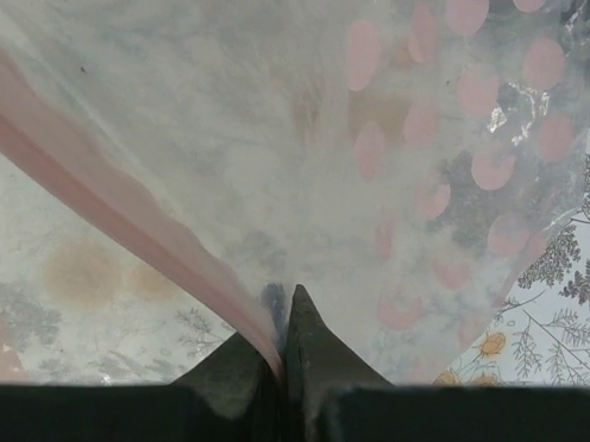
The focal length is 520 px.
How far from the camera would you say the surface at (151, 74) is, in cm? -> Approximately 27.2 centimeters.
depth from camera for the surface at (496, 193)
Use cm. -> Around 34.7 centimeters.
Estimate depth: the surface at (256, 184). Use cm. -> Roughly 30.3 centimeters from the viewpoint.
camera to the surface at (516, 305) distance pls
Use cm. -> Roughly 37.8 centimeters from the viewpoint.
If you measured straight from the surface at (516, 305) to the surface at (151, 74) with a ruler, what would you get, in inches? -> Approximately 11.7 inches.
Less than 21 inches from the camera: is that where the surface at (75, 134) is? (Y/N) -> Y.
